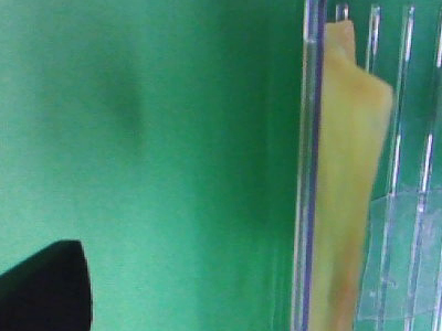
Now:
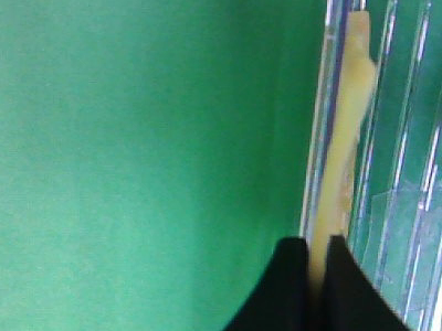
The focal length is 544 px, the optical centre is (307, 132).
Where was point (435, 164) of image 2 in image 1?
[432, 166]
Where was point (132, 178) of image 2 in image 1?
[130, 199]
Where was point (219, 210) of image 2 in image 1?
[218, 225]
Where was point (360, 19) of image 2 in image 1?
[343, 28]
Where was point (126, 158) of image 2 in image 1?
[123, 180]
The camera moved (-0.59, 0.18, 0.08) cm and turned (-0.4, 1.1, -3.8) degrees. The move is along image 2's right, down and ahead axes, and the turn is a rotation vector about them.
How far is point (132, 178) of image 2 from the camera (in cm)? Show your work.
Match in image 1: (130, 199)
Lens distortion: small
Without the rotation = (130, 199) rotated by (0.4, -1.1, 3.8) degrees = (115, 183)
Disparity in x = 115 − 132 = -17 px
Pixels from centre = 115 − 307 = -192 px
Depth = (focal length × move right − pixels from centre × move ahead) ÷ disparity = (544 × (-0.59) − (-192) × 0.08) ÷ (-17) = (-320.96 − (-15.36)) ÷ (-17) = -305.6 ÷ (-17) = 18.0 cm
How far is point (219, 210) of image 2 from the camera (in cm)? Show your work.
Match in image 1: (218, 225)
Lens distortion: small
Without the rotation = (218, 225) rotated by (0.4, -1.1, 3.8) degrees = (201, 215)
Disparity in x = 201 − 219 = -18 px
Pixels from centre = 201 − 307 = -106 px
Depth = (focal length × move right − pixels from centre × move ahead) ÷ disparity = (544 × (-0.59) − (-106) × 0.08) ÷ (-18) = (-320.96 − (-8.48)) ÷ (-18) = -312.48 ÷ (-18) = 17.4 cm
